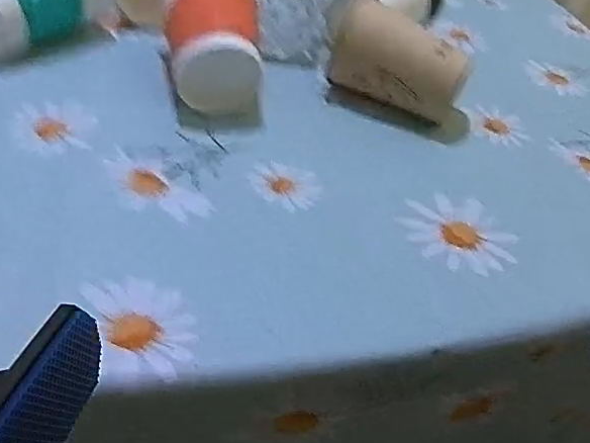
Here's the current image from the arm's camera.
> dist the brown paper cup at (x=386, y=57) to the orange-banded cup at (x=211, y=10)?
around 11.7 cm
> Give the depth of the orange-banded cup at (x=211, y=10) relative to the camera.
around 37.9 cm
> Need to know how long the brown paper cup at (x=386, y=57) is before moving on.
around 8.9 cm
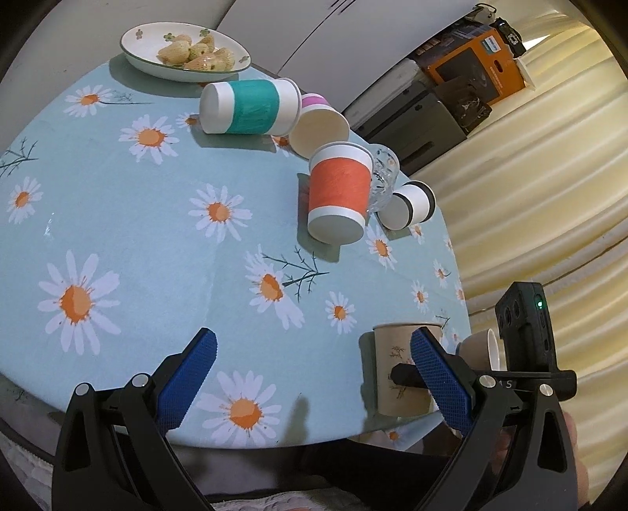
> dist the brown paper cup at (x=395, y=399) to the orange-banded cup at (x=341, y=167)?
around 22.2 cm
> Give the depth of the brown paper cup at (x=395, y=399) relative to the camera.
around 18.2 cm
